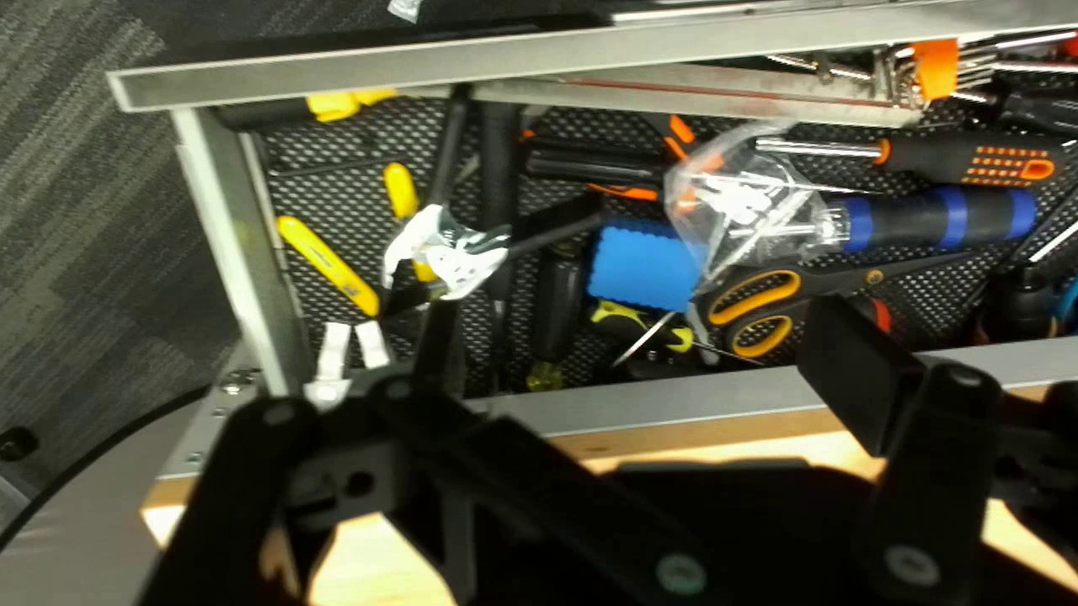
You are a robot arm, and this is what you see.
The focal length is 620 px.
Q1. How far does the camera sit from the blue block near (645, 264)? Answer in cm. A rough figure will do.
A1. The blue block near (645, 264) sits about 39cm away.

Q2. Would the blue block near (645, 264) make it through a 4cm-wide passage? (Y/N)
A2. N

